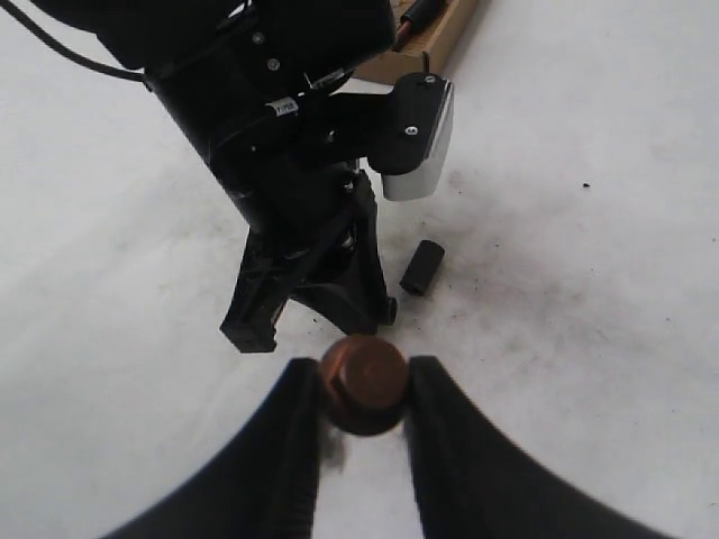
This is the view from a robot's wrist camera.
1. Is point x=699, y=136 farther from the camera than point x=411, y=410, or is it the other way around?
I think point x=699, y=136.
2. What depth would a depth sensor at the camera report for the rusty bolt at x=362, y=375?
106 millimeters from the camera.
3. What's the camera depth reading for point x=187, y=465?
About 341 millimeters.
